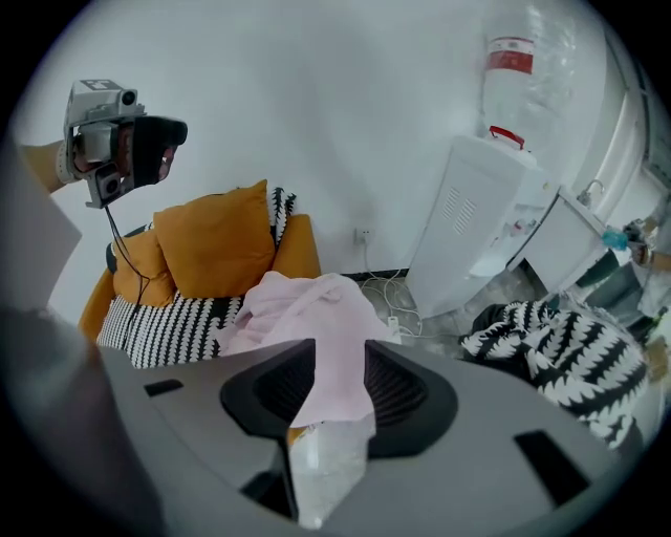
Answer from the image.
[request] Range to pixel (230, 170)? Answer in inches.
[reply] 16.9 inches
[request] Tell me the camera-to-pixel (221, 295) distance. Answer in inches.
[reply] 19.6 inches
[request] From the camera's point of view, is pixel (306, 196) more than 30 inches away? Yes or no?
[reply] no
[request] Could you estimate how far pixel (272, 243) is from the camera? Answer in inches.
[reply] 19.3 inches
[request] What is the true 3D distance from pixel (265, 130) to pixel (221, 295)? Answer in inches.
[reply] 22.4 inches
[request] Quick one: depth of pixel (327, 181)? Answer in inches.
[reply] 20.2 inches
